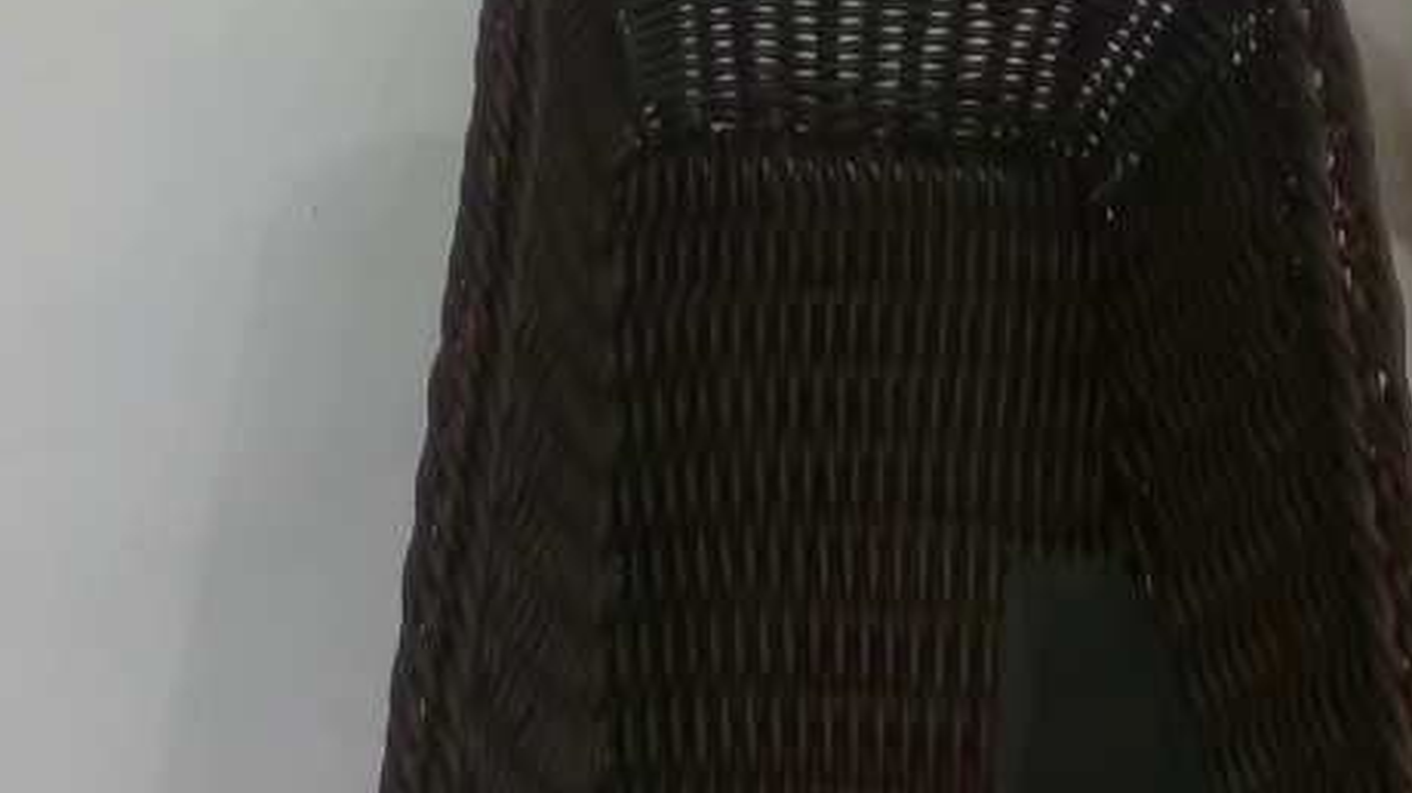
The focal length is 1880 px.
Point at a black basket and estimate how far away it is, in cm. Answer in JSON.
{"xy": [893, 290], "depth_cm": 52.4}
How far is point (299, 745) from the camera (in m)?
0.47
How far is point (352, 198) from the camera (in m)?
0.55
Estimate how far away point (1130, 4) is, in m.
0.51
